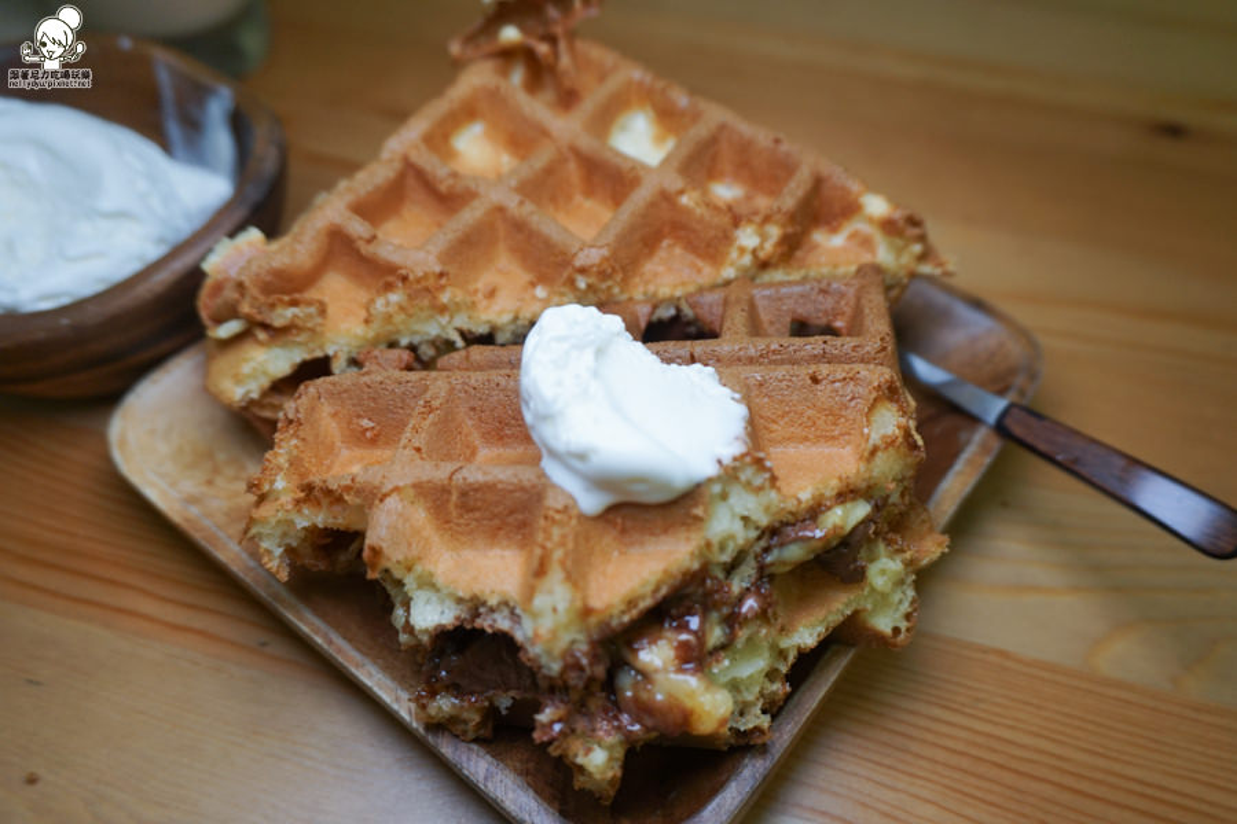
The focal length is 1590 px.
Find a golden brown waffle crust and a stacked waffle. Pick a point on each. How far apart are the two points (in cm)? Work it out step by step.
Golden brown waffle crust: at (535, 223), depth ≈ 35.3 cm
Stacked waffle: at (474, 456), depth ≈ 31.8 cm
Difference in the image plane ≈ 5.2 cm
Depth difference = 35.3 − 31.8 = 3.5 cm
Distance = √(difference in the image plane² + depth difference²) = √(5.2² + 3.5²) = 6.3 cm
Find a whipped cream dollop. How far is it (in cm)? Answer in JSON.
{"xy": [621, 412], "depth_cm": 28.9}
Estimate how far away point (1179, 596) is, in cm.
35.3
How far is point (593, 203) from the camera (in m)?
0.377
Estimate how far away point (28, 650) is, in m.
0.351
